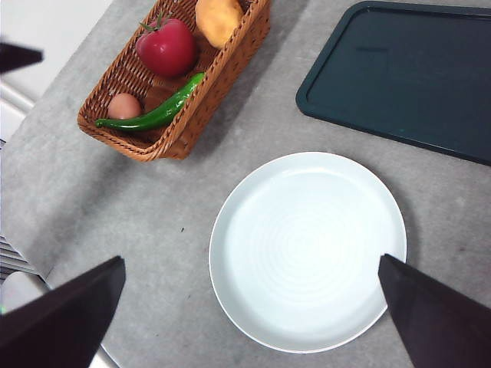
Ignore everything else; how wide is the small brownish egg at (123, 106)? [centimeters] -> Roughly 4.3 cm.
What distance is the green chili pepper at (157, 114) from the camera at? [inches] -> About 17.8 in.
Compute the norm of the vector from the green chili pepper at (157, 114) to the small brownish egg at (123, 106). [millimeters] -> My estimate is 60 mm.
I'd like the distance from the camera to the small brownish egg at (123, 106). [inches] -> Approximately 18.8 in.
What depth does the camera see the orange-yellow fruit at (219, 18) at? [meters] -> Around 0.435 m.
